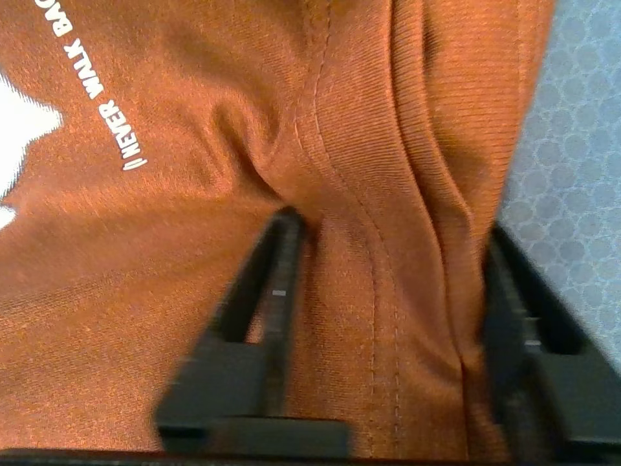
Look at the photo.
From where the picture was taken, the spot at (x=607, y=155) is about 11.3 centimetres away.
The spot at (x=591, y=73) is at a depth of 11.0 centimetres.
The camera is separated from the spot at (x=135, y=267) by 11.1 centimetres.
